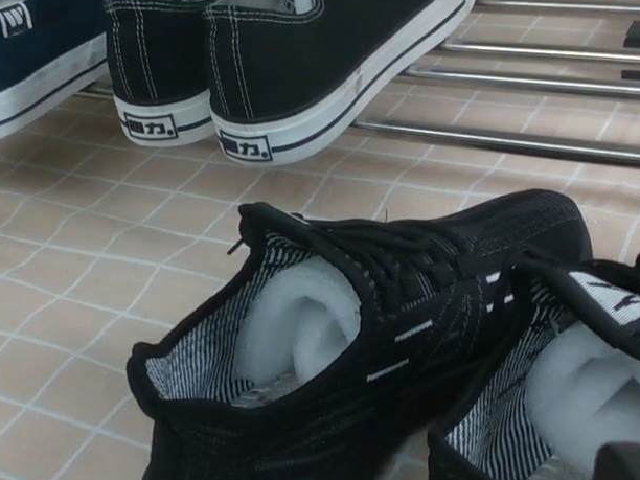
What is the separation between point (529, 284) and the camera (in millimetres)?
344

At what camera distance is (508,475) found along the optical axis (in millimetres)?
362

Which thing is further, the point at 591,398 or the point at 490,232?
the point at 490,232

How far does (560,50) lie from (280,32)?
0.283 meters

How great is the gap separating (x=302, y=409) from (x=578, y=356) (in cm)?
10.2

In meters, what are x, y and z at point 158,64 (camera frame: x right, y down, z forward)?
(-0.086, -0.093, 0.509)

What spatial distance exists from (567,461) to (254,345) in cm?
13.8

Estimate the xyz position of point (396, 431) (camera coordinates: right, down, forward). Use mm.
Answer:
(33, 81, 399)

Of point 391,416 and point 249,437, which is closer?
point 249,437

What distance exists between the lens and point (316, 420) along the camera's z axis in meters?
0.347

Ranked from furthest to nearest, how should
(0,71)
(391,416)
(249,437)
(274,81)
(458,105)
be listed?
1. (458,105)
2. (0,71)
3. (274,81)
4. (391,416)
5. (249,437)

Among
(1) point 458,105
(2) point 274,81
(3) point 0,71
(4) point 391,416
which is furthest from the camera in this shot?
(1) point 458,105

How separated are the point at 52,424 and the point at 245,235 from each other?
0.534ft

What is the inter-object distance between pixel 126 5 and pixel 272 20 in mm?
87

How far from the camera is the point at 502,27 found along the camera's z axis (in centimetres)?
76.4

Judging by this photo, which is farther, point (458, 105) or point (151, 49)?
point (458, 105)

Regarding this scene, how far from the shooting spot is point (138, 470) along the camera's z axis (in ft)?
1.425

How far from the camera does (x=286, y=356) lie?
1.374 ft

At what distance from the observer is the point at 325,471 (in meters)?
0.358

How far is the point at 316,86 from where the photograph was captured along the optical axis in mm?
480

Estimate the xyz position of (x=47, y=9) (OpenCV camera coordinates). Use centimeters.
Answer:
(-16.8, -14.2, 59.0)

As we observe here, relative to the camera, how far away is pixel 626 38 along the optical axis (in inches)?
25.78

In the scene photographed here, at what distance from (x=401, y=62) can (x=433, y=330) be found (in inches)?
8.25
